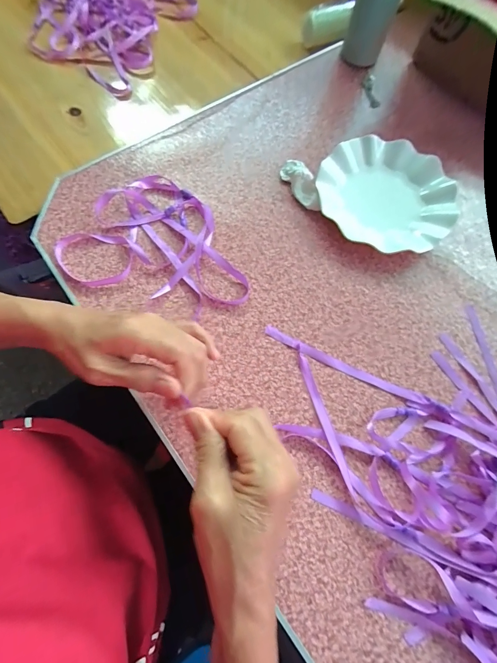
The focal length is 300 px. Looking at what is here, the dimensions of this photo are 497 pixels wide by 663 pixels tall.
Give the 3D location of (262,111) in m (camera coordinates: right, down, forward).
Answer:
(0.022, -0.341, 0.465)

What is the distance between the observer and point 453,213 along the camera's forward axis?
38.8 centimetres

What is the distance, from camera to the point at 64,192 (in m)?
0.41

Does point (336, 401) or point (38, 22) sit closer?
point (336, 401)

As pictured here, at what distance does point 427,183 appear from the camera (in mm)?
410

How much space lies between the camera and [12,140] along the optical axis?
1.594ft

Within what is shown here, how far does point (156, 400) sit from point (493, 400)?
375mm

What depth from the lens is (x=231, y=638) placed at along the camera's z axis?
0.580ft

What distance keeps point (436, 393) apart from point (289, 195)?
0.31 m

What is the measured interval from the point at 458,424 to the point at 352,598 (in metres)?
0.20

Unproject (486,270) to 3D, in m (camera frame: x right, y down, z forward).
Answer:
(0.309, -0.079, 0.389)

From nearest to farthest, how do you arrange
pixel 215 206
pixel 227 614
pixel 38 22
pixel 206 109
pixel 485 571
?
pixel 227 614
pixel 485 571
pixel 215 206
pixel 206 109
pixel 38 22

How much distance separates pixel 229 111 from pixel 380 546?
0.59 meters

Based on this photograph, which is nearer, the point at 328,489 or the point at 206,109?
the point at 328,489

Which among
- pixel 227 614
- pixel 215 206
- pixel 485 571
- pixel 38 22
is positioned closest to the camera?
pixel 227 614

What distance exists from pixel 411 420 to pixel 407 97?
508 mm

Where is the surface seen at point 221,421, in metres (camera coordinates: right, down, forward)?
(-0.019, 0.064, 0.215)

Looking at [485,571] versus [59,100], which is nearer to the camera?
[485,571]

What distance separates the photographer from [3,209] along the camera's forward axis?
1.376 feet

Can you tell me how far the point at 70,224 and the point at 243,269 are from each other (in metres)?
0.23

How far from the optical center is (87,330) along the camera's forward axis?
0.764 feet

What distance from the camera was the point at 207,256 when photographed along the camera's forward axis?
37.9 centimetres

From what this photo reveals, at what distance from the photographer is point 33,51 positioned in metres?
0.53
